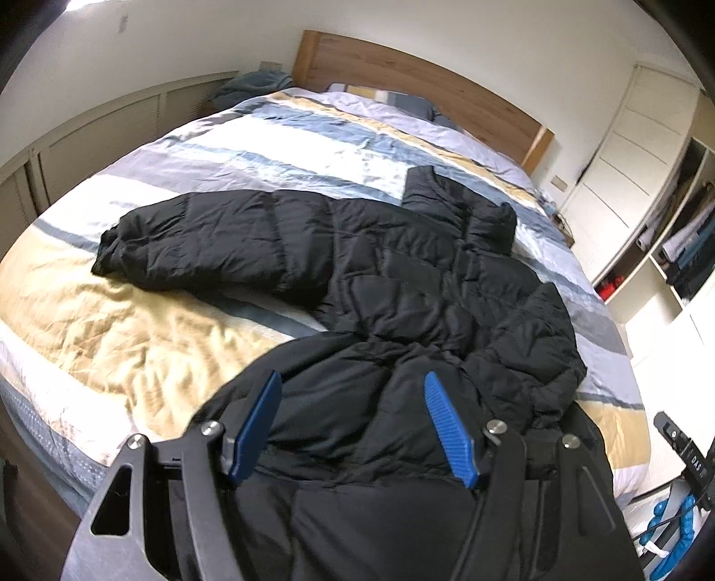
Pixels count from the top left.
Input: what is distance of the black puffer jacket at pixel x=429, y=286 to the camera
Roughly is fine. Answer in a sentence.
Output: Looking through the camera, the black puffer jacket at pixel x=429, y=286 is about 394 mm away.
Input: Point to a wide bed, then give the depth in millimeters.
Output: x=148, y=340, 252 mm
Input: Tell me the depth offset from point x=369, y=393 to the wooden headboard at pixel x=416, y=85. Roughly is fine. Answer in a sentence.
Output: Subtracting the depth of point x=369, y=393 from that of the wooden headboard at pixel x=416, y=85 gives 1092 mm.
